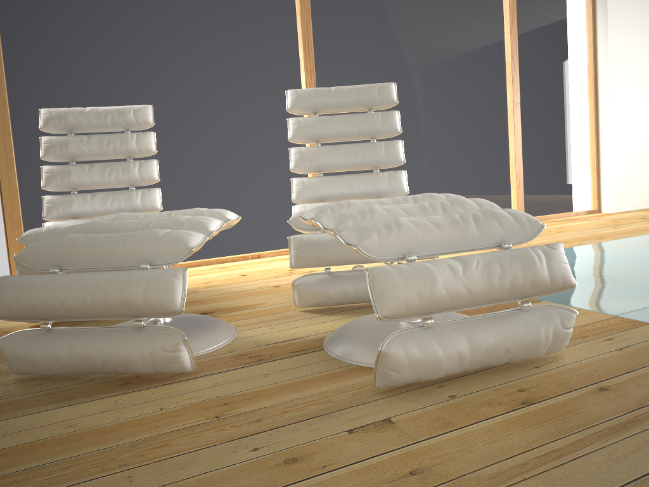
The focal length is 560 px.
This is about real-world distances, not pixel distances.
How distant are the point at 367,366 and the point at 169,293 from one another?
56 centimetres

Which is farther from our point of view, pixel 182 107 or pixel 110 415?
pixel 182 107

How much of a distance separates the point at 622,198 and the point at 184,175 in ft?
12.9

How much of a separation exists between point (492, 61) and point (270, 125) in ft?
6.63

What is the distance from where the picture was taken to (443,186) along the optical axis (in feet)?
14.5

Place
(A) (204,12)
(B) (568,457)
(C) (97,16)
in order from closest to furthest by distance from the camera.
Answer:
(B) (568,457)
(C) (97,16)
(A) (204,12)

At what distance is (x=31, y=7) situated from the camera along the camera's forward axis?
10.3 ft

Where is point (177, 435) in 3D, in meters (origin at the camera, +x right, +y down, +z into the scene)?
(-0.31, 0.44, 1.17)

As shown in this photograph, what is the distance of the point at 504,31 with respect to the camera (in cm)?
461

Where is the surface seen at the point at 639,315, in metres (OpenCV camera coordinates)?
(1.01, 0.29, 1.81)

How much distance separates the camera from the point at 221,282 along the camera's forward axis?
2.95 metres

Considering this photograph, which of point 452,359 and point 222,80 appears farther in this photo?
point 222,80

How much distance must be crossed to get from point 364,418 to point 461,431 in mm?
204

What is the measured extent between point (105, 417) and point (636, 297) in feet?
5.93

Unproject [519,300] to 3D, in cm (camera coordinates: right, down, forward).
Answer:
(50, 19, 144)

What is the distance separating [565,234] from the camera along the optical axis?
3877 millimetres

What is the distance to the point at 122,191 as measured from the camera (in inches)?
112

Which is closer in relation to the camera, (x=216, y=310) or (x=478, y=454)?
(x=478, y=454)

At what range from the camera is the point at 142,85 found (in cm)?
341

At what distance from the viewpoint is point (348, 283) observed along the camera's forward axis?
213 centimetres

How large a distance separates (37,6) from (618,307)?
325 centimetres

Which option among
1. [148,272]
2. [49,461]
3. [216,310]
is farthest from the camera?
[216,310]

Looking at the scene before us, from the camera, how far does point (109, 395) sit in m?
1.43
